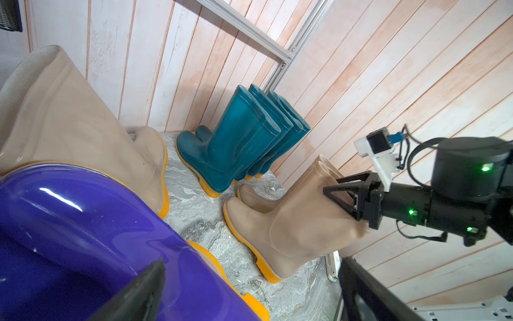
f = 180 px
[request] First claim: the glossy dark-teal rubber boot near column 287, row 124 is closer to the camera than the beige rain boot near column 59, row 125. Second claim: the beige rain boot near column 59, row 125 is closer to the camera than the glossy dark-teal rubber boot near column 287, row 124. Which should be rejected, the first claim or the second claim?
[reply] The first claim
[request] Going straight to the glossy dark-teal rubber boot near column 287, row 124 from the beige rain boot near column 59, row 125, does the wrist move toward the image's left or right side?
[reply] Right
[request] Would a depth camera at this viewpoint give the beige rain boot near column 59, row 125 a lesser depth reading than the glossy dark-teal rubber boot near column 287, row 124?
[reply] Yes
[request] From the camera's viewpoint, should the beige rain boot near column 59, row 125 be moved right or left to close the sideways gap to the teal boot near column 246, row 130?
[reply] Right
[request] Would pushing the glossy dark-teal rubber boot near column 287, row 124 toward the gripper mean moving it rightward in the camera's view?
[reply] No
